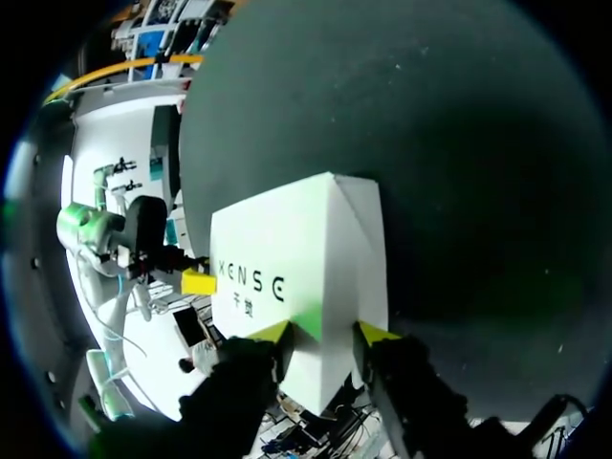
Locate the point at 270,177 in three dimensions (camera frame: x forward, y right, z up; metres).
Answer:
(0.191, -0.050, 0.068)

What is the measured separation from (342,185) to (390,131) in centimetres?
4.9

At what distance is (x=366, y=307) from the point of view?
0.371 feet

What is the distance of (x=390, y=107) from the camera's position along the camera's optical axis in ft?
0.311

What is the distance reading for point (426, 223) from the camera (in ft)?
0.334

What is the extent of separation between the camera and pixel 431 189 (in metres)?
0.095

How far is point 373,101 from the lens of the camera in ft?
0.330

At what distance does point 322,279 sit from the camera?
9.4 cm

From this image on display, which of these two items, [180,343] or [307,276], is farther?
[180,343]

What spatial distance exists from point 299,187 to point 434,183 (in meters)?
0.075

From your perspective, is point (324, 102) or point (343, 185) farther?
point (324, 102)

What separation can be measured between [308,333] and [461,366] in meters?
0.116

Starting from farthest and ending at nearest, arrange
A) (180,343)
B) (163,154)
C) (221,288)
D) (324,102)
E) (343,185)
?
(180,343) > (163,154) > (221,288) > (324,102) > (343,185)

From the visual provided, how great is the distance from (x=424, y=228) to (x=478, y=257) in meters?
0.037

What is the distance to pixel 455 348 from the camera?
10.0cm

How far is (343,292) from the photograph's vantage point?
101 millimetres

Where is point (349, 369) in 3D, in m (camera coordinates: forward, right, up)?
(0.109, 0.019, -0.079)

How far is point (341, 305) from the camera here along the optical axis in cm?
10.1

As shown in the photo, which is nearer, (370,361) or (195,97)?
(370,361)

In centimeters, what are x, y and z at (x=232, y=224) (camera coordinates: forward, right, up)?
(17.1, -8.0, 1.9)

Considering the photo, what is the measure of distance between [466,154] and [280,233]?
0.376 ft

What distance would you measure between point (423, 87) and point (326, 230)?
0.102 meters

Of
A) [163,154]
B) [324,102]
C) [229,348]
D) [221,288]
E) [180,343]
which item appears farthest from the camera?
[180,343]
